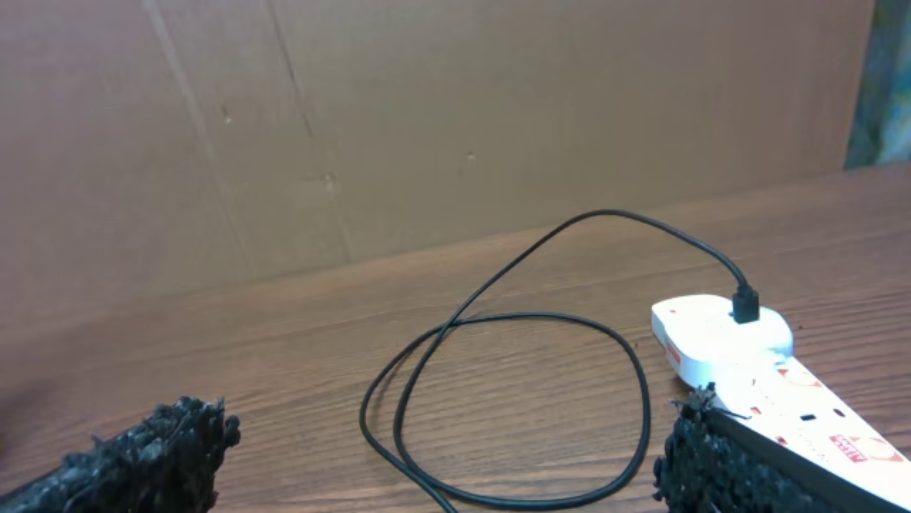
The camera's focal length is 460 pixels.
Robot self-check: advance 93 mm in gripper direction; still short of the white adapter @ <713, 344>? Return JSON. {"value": true}
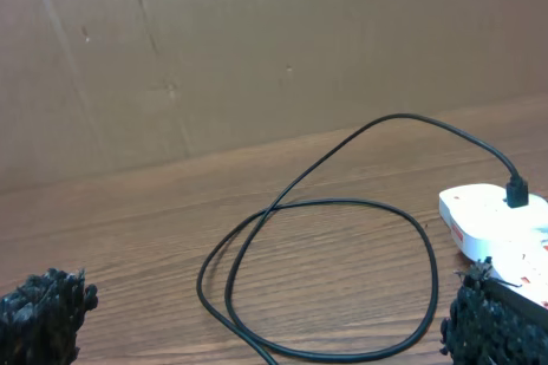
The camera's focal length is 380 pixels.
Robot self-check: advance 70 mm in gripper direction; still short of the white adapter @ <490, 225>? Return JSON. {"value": true}
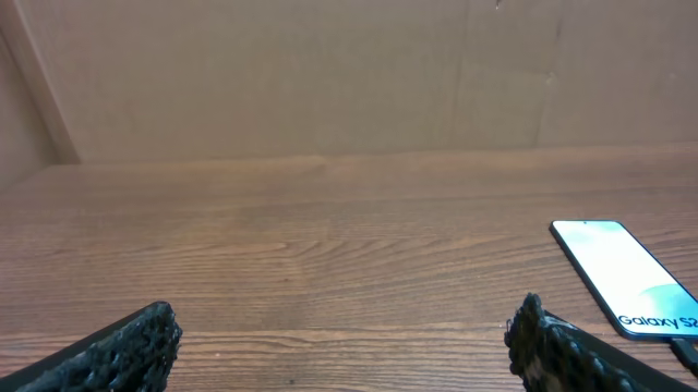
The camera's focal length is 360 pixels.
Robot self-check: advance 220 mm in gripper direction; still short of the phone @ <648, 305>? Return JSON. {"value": false}
